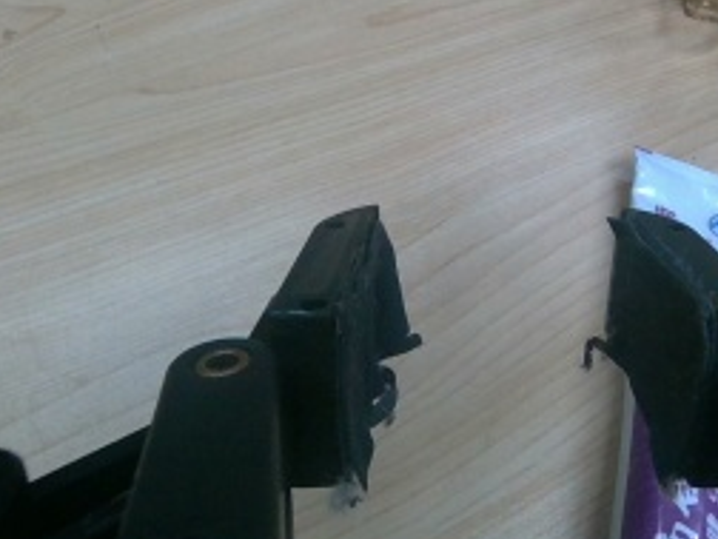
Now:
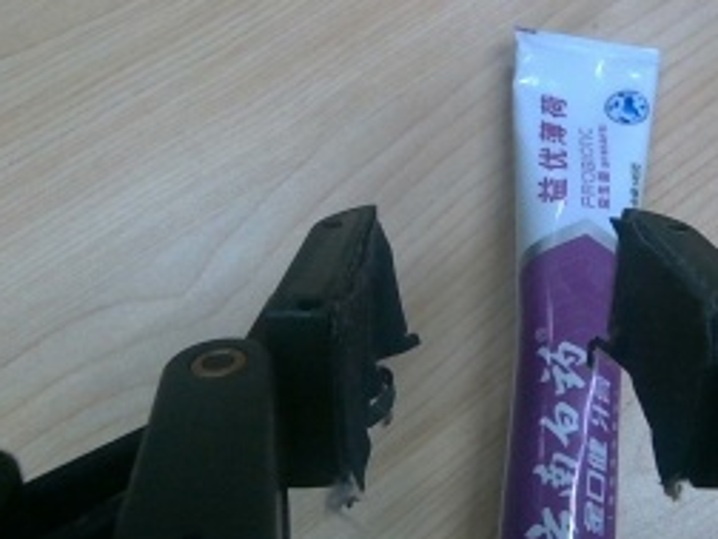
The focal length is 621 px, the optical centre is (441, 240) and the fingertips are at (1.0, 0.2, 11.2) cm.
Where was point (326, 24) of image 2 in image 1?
[464, 116]
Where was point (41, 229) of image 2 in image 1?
[176, 247]
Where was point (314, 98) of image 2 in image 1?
[449, 175]
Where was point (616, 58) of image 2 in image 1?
[717, 186]
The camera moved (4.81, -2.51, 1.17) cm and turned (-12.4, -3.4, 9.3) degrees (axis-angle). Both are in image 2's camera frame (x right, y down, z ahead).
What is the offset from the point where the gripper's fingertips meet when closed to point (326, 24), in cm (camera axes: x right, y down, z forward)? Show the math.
In image 1: (464, 116)
Lens distortion: small
Without the rotation = (464, 116) rotated by (12.4, 3.4, -9.3) degrees = (471, -38)
Parallax in x = 471 − 326 = 145 px
Pixels from centre = 471 − 441 = 30 px
Depth = (focal length × move right − pixels from centre × move ahead) / parallax = (621 × 4.81 − 30 × 1.17) / 145 = (2987.01 − 35.1) / 145 = 2951.91 / 145 = 20.4 cm
Right of the camera = (x − centre x) × depth / focal length = (326 − 441) × 20.4 / 621 = -3.8 cm
Down from the camera = (y − centre y) × depth / focal length = (24 − 240) × 20.4 / 621 = -7.1 cm
From the fingertips = (right, down, depth) − fingertips = (-3.8, -7.1, 20.4) − (1.0, 0.2, 11.2) = (-4.8, -7.3, 9.2) cm
Would the fingertips close on that exact spot? no
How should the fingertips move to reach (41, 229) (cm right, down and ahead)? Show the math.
In image 1: (176, 247)
Lens distortion: small
Without the rotation = (176, 247) rotated by (12.4, 3.4, -9.3) degrees = (209, 153)
Parallax in x = 209 − 41 = 168 px
Pixels from centre = 209 − 441 = -232 px
Depth = (focal length × move right − pixels from centre × move ahead) / parallax = (621 × 4.81 − (-232) × 1.17) / 168 = (2987.01 − (-271.44)) / 168 = 3258.45 / 168 = 19.4 cm
Right of the camera = (x − centre x) × depth / focal length = (41 − 441) × 19.4 / 621 = -12.5 cm
Down from the camera = (y − centre y) × depth / focal length = (229 − 240) × 19.4 / 621 = -0.3 cm
From the fingertips = (right, down, depth) − fingertips = (-12.5, -0.3, 19.4) − (1.0, 0.2, 11.2) = (-13.5, -0.5, 8.2) cm
Would the fingertips close on that exact spot? no
